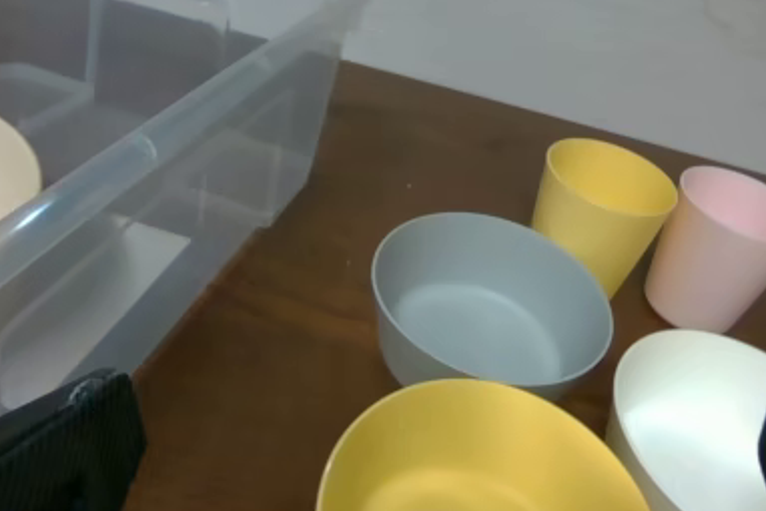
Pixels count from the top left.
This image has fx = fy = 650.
**Question:** If the pink cup located at 734,233 swapped spots with whatever lies at the centre of the frame, would the pink cup located at 734,233 head right or left?
[A] right [B] left
**Answer:** B

**Question:** If the pink cup located at 734,233 should be pushed away from the yellow cup located at 604,169, do the fingers go on its right or left side in the camera image?
[A] left [B] right
**Answer:** A

**Question:** Say the yellow cup located at 604,169 is blown rightward. Does it drift toward the edge or the middle of the image?
[A] the middle [B] the edge
**Answer:** B

